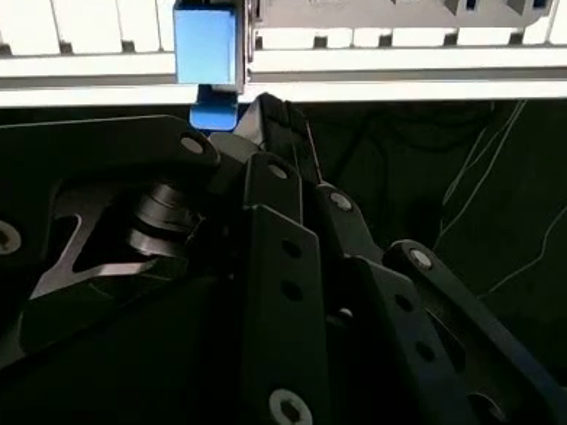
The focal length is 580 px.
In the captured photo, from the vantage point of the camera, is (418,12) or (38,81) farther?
(38,81)

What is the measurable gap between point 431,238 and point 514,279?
30.0 cm

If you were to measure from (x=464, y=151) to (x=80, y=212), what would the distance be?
1401mm

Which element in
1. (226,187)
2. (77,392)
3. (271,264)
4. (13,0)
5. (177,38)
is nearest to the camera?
(77,392)

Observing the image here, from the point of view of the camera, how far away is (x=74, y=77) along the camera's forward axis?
0.360 m

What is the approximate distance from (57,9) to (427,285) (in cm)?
30.2

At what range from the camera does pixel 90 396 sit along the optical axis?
0.064m

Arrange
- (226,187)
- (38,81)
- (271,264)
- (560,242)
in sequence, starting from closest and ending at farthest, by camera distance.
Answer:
(271,264), (226,187), (38,81), (560,242)

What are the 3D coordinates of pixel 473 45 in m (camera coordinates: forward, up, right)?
(0.360, 0.104, 0.117)

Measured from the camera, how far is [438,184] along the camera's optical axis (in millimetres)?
1462

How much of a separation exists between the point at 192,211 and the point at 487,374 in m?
0.062

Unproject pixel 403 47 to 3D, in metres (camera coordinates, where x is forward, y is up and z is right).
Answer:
(0.359, 0.103, 0.075)

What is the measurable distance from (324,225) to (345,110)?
1225 millimetres

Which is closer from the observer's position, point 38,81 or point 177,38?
point 177,38

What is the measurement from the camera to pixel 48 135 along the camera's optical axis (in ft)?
0.302

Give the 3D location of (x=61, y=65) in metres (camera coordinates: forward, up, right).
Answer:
(0.351, 0.094, -0.142)

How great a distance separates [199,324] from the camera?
8.3 cm

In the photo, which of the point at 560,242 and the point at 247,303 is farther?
the point at 560,242

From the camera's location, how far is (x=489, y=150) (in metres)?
1.412

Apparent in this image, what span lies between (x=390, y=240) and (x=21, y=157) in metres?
1.505

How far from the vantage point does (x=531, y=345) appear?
1.842 m

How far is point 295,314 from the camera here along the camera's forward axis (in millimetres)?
83

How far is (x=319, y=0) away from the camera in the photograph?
31.6 centimetres
